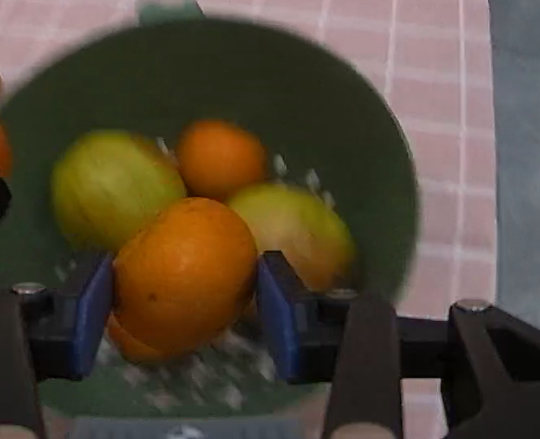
The spot at [367, 204] appears at a camera distance of 0.265 metres.
Measured from the camera, the spot at [328, 29] is 0.379 metres away.
The photo places the spot at [58, 242] at a depth of 0.295 metres.
